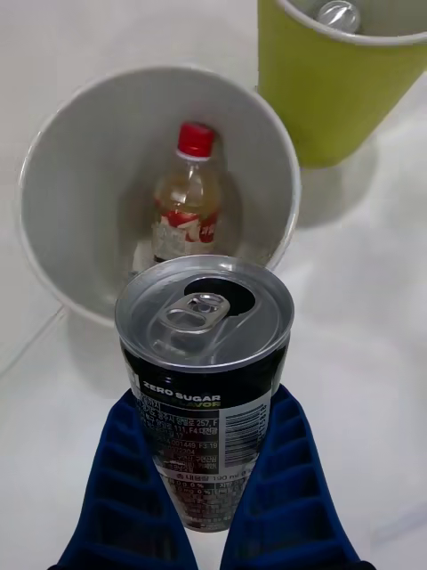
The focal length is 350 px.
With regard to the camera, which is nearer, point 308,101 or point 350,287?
point 308,101

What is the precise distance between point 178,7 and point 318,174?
0.352 metres

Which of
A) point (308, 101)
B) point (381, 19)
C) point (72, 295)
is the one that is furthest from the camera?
point (381, 19)

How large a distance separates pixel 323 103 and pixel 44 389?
46.5 centimetres

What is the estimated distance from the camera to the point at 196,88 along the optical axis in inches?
10.96

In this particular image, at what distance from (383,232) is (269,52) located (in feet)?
0.888

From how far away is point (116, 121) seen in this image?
11.86 inches

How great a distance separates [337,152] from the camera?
43.9cm

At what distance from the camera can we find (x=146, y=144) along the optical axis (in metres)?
0.333

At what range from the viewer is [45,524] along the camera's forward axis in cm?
42.3

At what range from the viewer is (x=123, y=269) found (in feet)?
1.389

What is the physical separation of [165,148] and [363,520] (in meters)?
0.472

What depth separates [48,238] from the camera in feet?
0.910

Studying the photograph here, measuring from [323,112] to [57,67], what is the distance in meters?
0.426

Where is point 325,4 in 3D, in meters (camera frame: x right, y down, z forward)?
(0.132, -0.330, 0.406)

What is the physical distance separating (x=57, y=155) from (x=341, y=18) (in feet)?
1.183

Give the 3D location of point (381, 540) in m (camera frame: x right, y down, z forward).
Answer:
(0.197, 0.295, 0.403)

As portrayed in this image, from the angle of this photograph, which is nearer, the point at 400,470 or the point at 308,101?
the point at 308,101

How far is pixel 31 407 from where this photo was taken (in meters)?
0.448

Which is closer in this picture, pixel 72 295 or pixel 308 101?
pixel 72 295

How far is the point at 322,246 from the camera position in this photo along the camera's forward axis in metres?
0.471

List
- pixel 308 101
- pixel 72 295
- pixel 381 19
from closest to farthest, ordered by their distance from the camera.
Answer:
pixel 72 295 → pixel 308 101 → pixel 381 19

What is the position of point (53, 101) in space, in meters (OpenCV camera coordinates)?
(-0.238, -0.278, 0.522)
